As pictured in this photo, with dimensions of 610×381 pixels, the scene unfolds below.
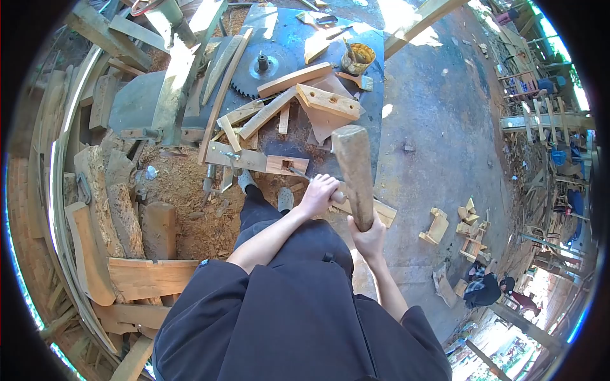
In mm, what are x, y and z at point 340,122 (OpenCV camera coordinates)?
(124, -269, 663)

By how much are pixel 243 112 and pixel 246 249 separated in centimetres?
51.1

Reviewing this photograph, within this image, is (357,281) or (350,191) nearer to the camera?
(350,191)

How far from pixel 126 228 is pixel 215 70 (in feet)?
3.765

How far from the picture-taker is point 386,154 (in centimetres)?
150.9

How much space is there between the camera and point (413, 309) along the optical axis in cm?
34.3

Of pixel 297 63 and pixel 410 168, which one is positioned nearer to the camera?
pixel 297 63

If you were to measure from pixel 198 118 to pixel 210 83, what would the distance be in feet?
0.531

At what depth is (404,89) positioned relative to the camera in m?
1.440

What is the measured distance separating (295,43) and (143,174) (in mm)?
1578

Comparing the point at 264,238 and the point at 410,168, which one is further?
the point at 410,168

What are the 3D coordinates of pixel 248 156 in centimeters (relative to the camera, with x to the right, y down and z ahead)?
(-20.9, -14.6, 68.1)

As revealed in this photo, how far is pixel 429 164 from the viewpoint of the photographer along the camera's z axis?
157.8 cm

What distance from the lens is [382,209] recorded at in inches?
60.19

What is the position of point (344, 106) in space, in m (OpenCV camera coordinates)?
(0.135, -0.315, 0.617)

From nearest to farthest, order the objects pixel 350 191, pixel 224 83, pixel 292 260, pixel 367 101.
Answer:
pixel 350 191 < pixel 292 260 < pixel 224 83 < pixel 367 101

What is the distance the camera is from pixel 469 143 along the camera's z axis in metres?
1.591

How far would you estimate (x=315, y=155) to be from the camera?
729 millimetres

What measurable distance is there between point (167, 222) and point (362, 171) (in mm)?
1488

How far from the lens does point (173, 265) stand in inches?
47.72

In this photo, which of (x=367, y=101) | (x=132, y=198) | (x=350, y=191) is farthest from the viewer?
(x=132, y=198)

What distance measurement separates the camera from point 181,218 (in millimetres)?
1344

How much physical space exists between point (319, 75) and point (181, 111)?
509 millimetres
